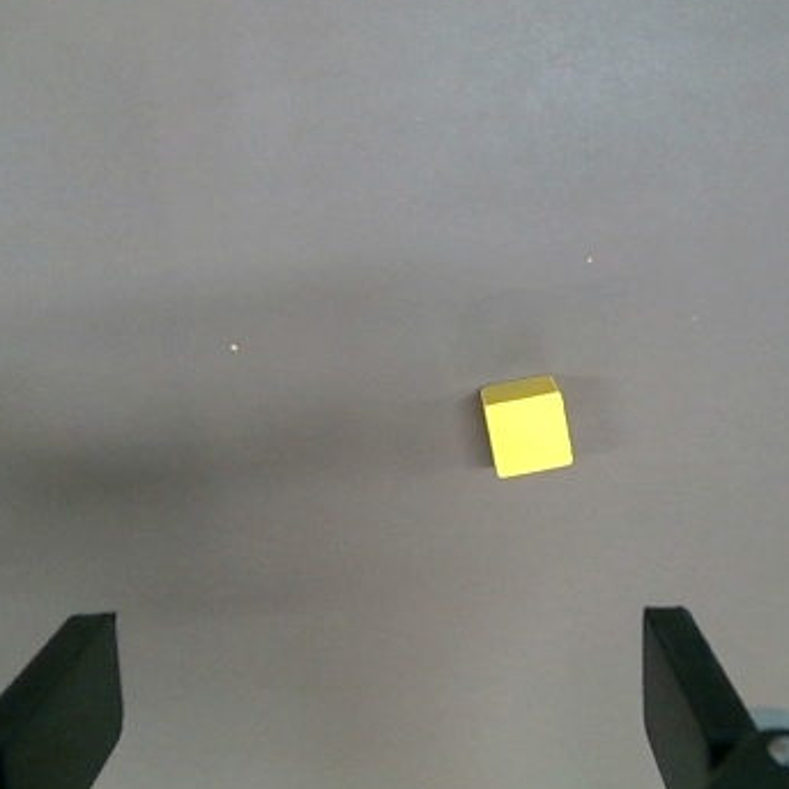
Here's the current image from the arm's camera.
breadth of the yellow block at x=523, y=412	4.9 cm
